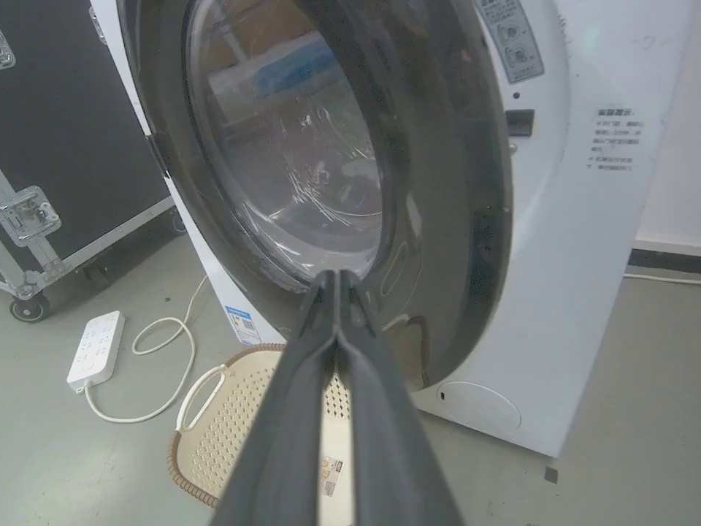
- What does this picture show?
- It shows your gripper in front of a white washing machine with its round door open, with a light-coloured basket and a power strip on the grey floor.
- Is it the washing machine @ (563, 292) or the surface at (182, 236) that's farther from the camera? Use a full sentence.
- Ranking the washing machine @ (563, 292) and the surface at (182, 236) by depth, the farther comes out as the surface at (182, 236).
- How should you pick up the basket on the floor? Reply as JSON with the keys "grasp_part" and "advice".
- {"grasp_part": "the white loop handle on the rim", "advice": "Close your gripper around the handle, lift slowly and keep the basket level, staying clear of the open glass door."}
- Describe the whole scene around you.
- You are in front of a white front-loading machine whose round glass door stands open, with a cream perforated basket on the floor below it. A white power strip with a coiled cable lies on the grey floor to the left, near a dark case with metal edges and wheels. Your gripper's grey fingers reach up from the bottom of the view.
